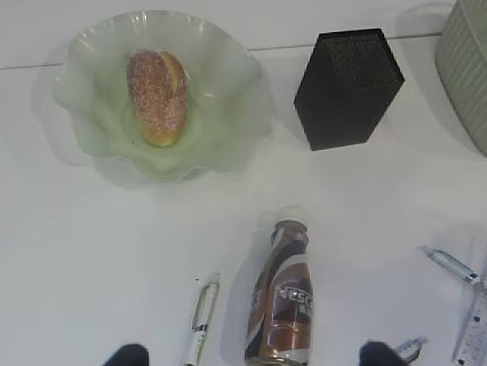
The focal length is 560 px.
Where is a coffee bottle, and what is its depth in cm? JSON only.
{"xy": [279, 327], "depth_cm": 48.5}
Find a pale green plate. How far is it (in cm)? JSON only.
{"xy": [231, 102], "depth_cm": 62.7}
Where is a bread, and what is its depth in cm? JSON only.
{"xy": [157, 77], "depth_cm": 56.9}
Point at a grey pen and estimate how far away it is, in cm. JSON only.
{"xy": [208, 296], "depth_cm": 53.8}
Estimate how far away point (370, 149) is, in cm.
65.8
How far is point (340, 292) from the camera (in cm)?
57.2
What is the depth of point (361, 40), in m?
0.59
